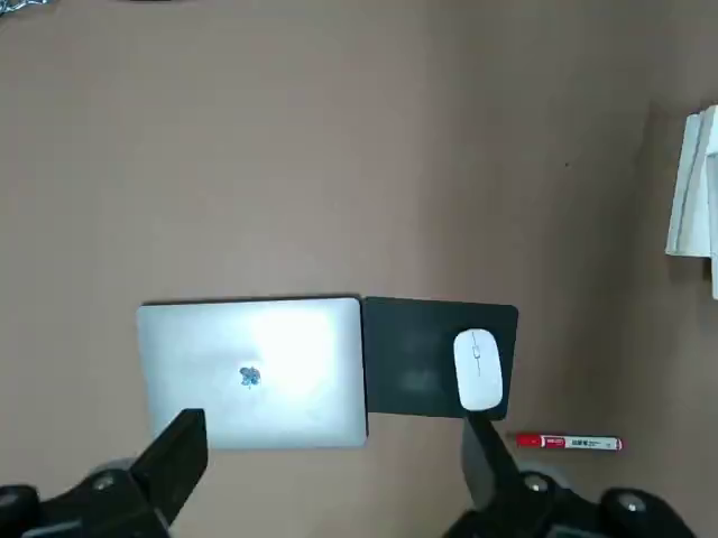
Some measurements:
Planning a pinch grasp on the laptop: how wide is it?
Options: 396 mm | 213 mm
213 mm
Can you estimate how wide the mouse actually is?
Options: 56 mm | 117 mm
56 mm
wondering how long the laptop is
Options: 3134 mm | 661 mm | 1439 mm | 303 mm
303 mm
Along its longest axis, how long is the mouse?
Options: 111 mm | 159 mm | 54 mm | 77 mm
111 mm
